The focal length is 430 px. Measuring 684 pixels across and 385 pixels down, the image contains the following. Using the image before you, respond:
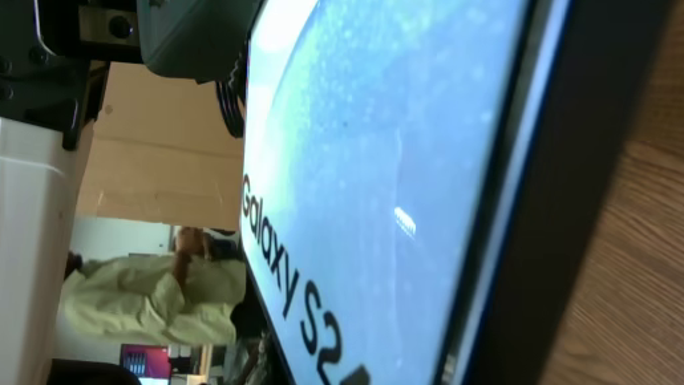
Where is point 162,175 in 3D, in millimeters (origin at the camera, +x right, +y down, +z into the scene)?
(-336, -31, 784)

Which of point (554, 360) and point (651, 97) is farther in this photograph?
point (554, 360)

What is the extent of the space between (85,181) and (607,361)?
79.5cm

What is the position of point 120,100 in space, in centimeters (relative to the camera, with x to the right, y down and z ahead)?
(-38.6, -16.1, 72.5)

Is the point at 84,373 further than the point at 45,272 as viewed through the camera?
Yes

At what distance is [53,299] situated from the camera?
21.1 centimetres

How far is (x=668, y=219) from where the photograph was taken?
0.319m

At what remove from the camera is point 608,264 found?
0.353m

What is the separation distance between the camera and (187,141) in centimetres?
77.8

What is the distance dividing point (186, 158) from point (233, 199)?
118mm

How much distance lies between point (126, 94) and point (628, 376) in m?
0.770

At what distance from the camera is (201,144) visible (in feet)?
2.577

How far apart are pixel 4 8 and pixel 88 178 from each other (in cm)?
68.1

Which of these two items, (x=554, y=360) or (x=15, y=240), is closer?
(x=15, y=240)

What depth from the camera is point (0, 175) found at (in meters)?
0.175

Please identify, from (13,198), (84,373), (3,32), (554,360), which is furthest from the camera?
(554,360)

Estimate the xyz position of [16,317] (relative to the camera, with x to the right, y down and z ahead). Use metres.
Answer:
(-0.160, 0.062, 0.196)

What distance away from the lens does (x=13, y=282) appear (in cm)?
19.0

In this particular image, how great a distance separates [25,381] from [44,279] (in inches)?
2.43

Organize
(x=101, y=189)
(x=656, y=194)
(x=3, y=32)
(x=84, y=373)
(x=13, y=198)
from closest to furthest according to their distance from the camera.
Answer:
(x=3, y=32)
(x=13, y=198)
(x=84, y=373)
(x=656, y=194)
(x=101, y=189)

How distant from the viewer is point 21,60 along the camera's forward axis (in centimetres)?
15.9

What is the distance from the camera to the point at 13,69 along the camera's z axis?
15.9 cm
